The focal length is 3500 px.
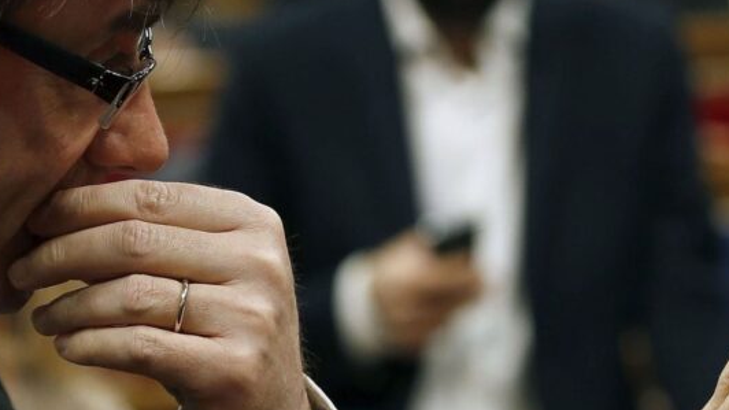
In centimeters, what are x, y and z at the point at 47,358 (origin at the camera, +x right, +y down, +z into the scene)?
(-60, 29, 665)

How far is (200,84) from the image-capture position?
456 inches

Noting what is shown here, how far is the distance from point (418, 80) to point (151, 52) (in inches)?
170

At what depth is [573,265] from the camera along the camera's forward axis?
7.08 metres

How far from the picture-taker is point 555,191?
23.6 feet

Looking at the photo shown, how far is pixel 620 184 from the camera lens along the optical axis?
7171mm

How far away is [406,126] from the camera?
7.30 metres

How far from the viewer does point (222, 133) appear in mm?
7406

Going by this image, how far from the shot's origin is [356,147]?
23.7 ft

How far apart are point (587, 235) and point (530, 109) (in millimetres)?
353

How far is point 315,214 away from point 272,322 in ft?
13.2

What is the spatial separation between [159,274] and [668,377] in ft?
13.1

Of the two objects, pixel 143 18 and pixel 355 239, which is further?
pixel 355 239

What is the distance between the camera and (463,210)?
7341mm

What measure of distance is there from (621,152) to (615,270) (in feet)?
0.83

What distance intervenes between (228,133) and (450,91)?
51cm

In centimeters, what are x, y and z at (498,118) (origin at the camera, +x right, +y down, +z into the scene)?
(28, -18, 745)

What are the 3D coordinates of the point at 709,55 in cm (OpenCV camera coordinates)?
(111, -48, 1131)

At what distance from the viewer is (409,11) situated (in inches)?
300

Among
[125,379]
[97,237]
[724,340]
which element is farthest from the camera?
[125,379]

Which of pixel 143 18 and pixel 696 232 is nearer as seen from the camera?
pixel 143 18

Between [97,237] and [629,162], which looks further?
[629,162]

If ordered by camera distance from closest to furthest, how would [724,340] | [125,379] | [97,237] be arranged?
[97,237] → [724,340] → [125,379]
